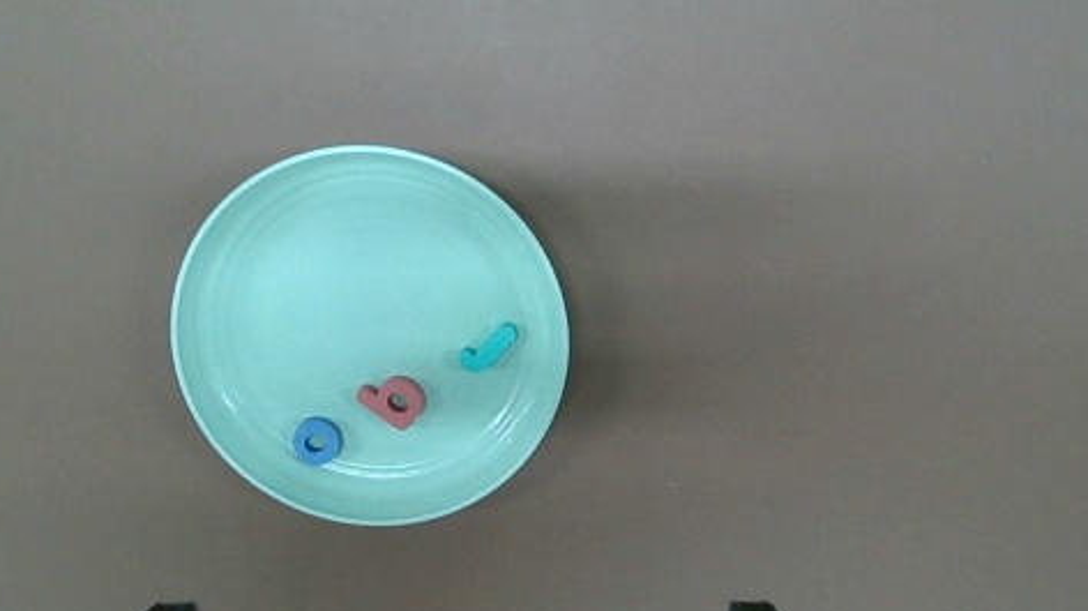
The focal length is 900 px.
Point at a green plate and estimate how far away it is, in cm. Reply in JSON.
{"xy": [349, 268], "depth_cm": 45.6}
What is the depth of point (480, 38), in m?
0.432
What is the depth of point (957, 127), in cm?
43.9
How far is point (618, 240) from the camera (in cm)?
45.6
